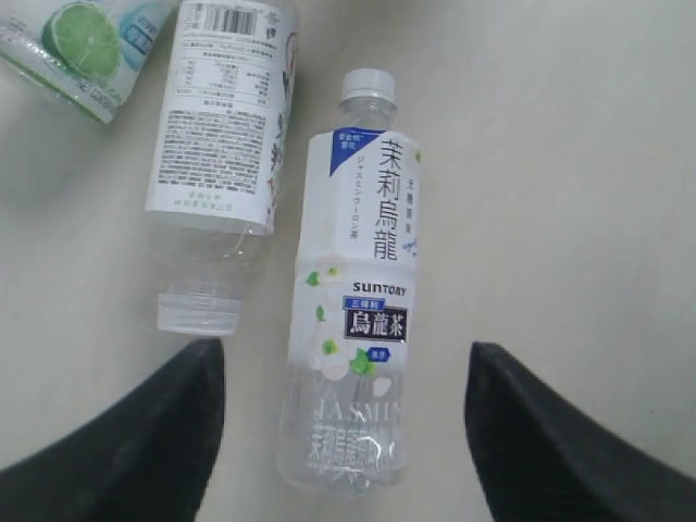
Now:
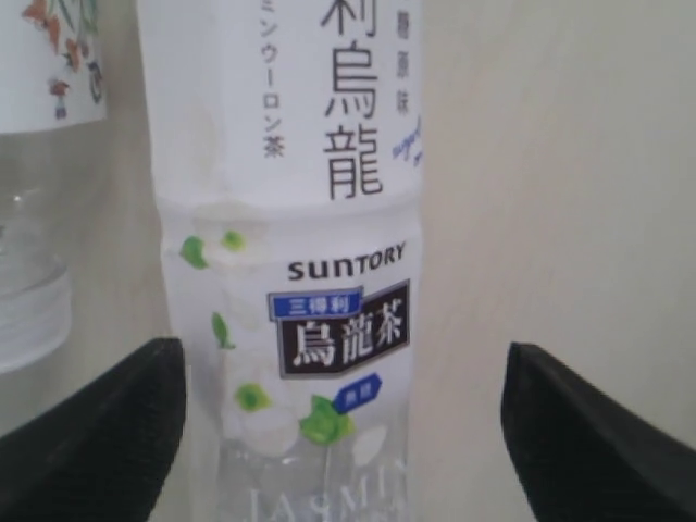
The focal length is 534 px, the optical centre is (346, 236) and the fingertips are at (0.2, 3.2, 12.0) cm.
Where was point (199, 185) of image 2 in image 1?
[321, 249]
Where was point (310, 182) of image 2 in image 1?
[366, 249]
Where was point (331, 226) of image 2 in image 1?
[373, 269]
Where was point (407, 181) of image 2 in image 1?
[408, 261]
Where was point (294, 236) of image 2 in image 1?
[357, 271]
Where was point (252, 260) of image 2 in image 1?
[339, 280]
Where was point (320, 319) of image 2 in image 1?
[364, 310]
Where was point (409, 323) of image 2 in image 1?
[406, 332]
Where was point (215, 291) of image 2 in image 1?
[321, 294]
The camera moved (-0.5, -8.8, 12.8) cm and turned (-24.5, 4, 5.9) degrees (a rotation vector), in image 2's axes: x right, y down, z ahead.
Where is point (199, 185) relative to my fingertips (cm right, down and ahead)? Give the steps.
Match in image 1: (321, 249)
Lens distortion: small
Corrected for the turn = (321, 249) rotated by (24.5, -4, -5.9) degrees = (268, 13)
Disparity in y = 13 - 185 = -172 px
Pixels from centre = 13 - 236 = -223 px
Depth = (focal length * move down - pixels from centre * move ahead) / disparity = (534 * (-8.8) - (-223) * 12.8) / (-172) = (-4699.2 - (-2854.4)) / (-172) = -1844.8 / (-172) = 10.7 cm
Right of the camera = (x - centre x) * depth / focal length = (199 - 346) * 10.7 / 534 = -2.9 cm
Down from the camera = (y - centre y) * depth / focal length = (185 - 236) * 10.7 / 534 = -1.0 cm
From the fingertips = (right, down, depth) - fingertips = (-2.9, -1.0, 10.7) - (0.2, 3.2, 12.0) = (-3.1, -4.2, -1.3) cm
Between the fingers? no
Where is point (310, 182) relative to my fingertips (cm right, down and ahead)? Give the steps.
Match in image 1: (366, 249)
Lens distortion: small
Corrected for the turn = (366, 249) rotated by (24.5, -4, -5.9) degrees = (317, 8)
Disparity in y = 8 - 182 = -174 px
Pixels from centre = 8 - 236 = -228 px
Depth = (focal length * move down - pixels from centre * move ahead) / disparity = (534 * (-8.8) - (-228) * 12.8) / (-174) = (-4699.2 - (-2918.4)) / (-174) = -1780.8 / (-174) = 10.2 cm
Right of the camera = (x - centre x) * depth / focal length = (310 - 346) * 10.2 / 534 = -0.7 cm
Down from the camera = (y - centre y) * depth / focal length = (182 - 236) * 10.2 / 534 = -1.0 cm
From the fingertips = (right, down, depth) - fingertips = (-0.7, -1.0, 10.2) - (0.2, 3.2, 12.0) = (-0.9, -4.2, -1.8) cm
Between the fingers? no
